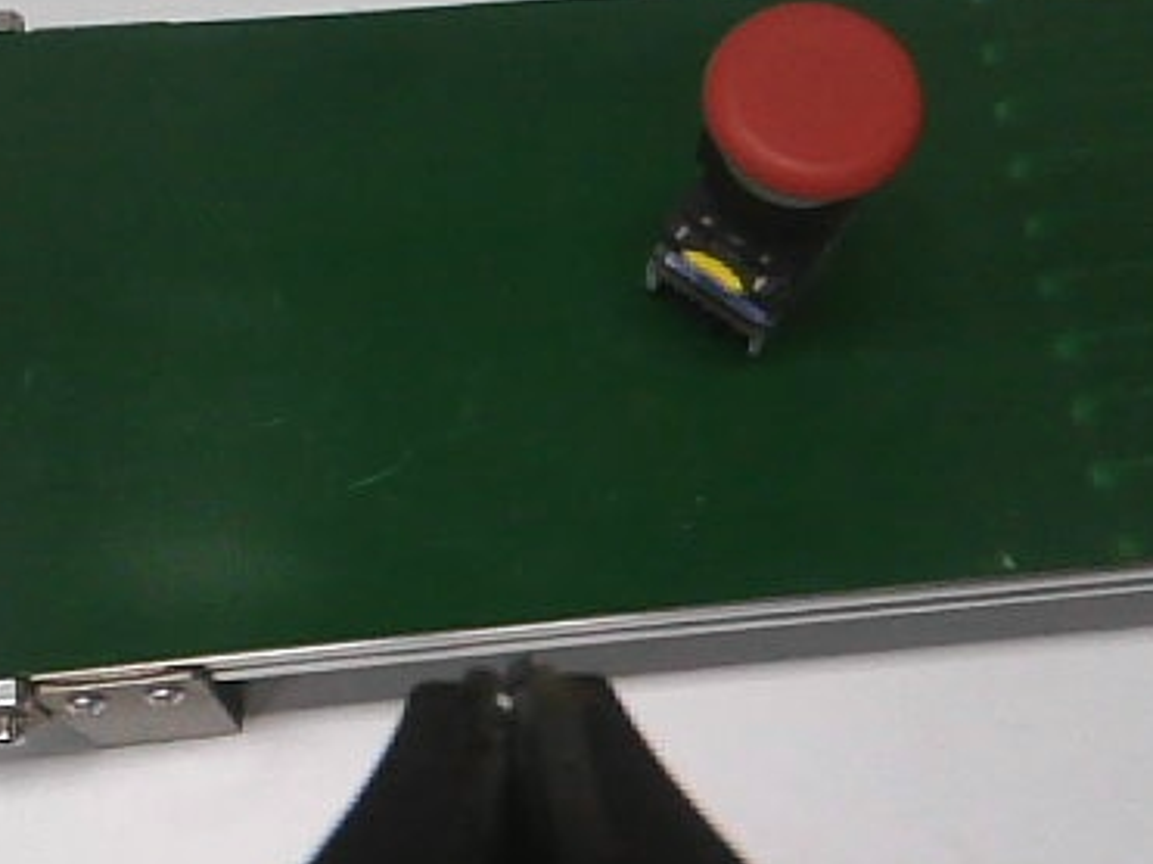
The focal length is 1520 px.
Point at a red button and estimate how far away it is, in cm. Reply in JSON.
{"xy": [812, 88], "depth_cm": 25.8}
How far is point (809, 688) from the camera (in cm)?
37.6
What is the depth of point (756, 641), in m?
0.380
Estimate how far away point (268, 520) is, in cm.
31.4
